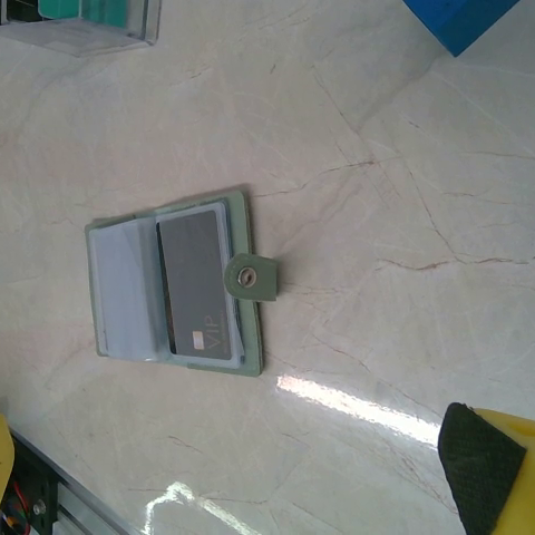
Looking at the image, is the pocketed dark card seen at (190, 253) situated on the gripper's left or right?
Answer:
left
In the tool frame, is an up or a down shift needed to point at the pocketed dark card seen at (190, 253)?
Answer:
down
